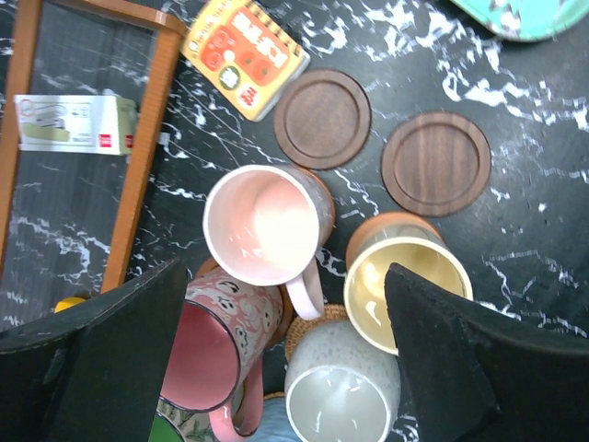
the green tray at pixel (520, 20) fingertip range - 0.287 metres.
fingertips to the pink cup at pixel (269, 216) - 0.203 metres.
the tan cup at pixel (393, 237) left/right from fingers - 0.070 metres right.
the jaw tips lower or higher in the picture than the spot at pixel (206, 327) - Higher.
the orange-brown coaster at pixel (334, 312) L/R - Right.
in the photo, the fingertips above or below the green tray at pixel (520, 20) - Below.
